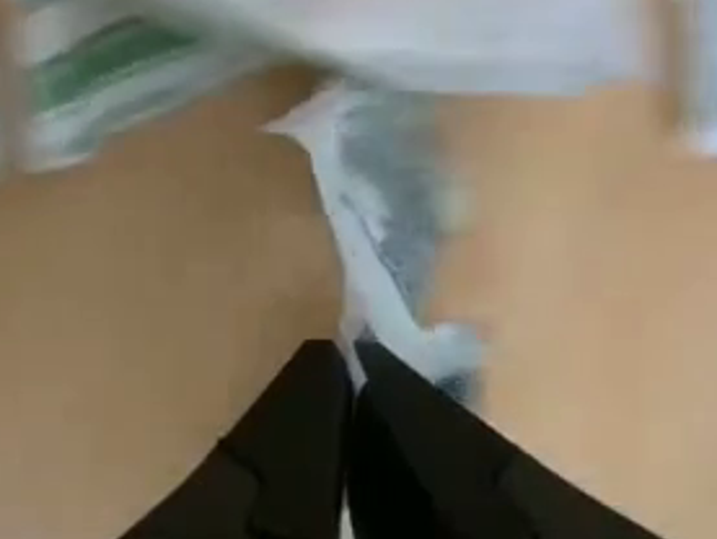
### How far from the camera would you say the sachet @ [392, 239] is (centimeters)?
15.4cm

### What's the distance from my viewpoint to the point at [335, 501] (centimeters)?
7.0cm

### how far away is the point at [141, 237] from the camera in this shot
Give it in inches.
5.2in

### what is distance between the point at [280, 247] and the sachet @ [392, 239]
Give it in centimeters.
2.2cm

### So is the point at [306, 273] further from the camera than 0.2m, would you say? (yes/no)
no

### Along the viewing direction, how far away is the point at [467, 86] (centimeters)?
15.2cm

